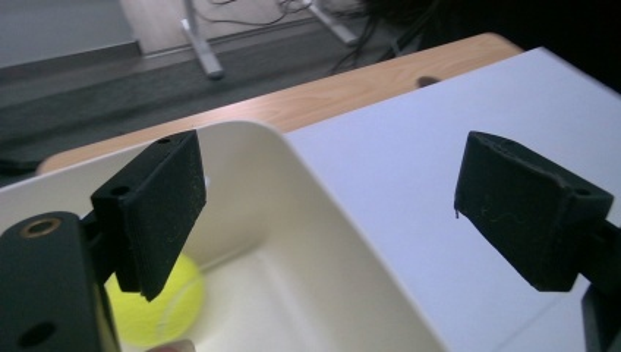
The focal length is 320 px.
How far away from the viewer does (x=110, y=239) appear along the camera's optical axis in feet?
0.22

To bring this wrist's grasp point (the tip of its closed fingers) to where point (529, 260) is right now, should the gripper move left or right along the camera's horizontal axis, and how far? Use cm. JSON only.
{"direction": "right", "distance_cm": 4.6}

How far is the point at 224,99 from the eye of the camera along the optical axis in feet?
4.62

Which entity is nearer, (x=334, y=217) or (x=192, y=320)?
(x=334, y=217)

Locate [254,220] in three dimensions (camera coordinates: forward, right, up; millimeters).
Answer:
(276, -49, -39)

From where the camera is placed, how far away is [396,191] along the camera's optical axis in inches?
14.05

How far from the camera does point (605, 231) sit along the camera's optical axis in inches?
2.48

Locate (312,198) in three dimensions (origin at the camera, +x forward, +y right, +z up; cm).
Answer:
(18.5, 0.1, -1.3)

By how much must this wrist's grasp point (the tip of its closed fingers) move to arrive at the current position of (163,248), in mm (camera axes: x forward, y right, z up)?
(-31, -40, -22)

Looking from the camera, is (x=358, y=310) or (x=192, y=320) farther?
(x=192, y=320)

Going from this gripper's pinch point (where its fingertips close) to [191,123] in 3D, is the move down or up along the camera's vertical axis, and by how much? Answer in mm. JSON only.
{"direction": "up", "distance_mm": 64}

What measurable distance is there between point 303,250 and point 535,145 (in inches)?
14.79

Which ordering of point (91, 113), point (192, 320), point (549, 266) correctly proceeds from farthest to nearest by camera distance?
1. point (91, 113)
2. point (192, 320)
3. point (549, 266)

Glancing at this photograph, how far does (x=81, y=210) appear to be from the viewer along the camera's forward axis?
0.600ft

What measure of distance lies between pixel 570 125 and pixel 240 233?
49.5 centimetres

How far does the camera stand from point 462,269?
0.31 meters

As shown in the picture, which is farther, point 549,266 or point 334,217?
point 334,217

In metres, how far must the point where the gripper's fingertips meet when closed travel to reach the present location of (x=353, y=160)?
0.27

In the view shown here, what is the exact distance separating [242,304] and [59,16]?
5.050 ft

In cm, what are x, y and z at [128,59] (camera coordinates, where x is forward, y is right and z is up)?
(150.7, -87.0, 55.7)

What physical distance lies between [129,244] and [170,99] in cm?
146.6

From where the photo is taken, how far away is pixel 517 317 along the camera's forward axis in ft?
0.93

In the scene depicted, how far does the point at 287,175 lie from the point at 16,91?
165.2cm

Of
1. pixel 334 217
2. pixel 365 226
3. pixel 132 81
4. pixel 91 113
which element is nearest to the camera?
pixel 334 217

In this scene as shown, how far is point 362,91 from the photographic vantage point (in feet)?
1.62

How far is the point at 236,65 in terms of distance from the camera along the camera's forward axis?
1.57 m

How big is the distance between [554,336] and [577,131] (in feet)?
1.06
